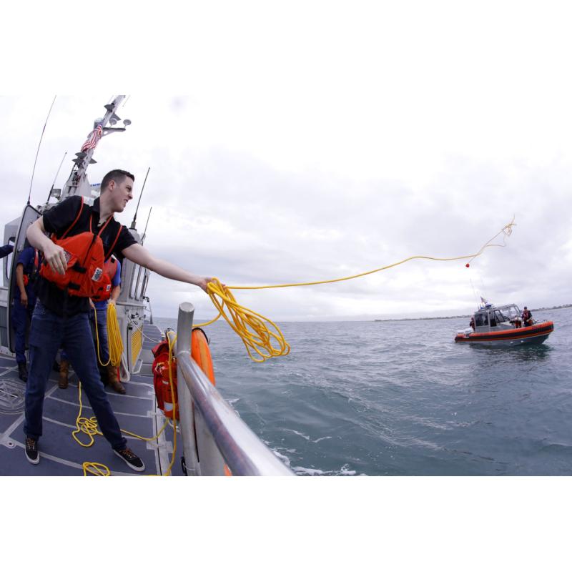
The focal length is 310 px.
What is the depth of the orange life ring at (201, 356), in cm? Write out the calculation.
Opposite edges: (200, 327), (211, 383)
Physical size ≈ 32.1 cm
Size in pixels = √((211 − 200)² + (383 − 327)²) = 57 px
Depth = focal length × physical size / size in pixels = 310 × 32.1 / 57 = 174.6 cm
